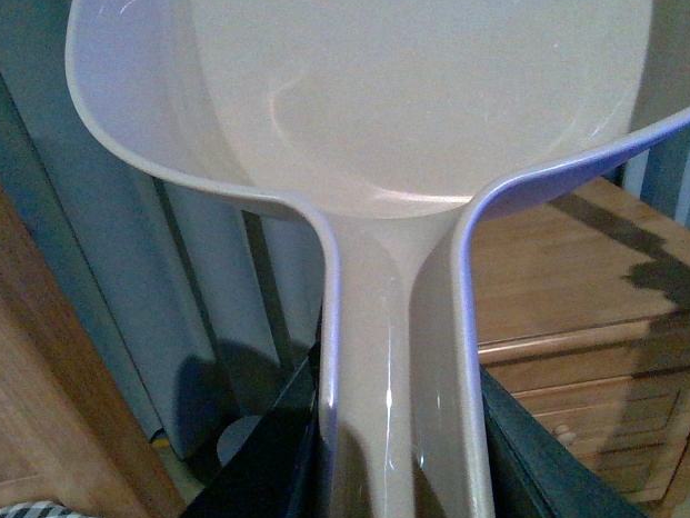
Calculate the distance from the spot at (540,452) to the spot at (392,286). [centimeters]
4.2

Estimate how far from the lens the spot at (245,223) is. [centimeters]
72.7

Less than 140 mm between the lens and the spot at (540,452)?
Yes

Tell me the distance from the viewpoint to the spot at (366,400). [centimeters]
8.2

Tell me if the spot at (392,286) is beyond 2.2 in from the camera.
Yes

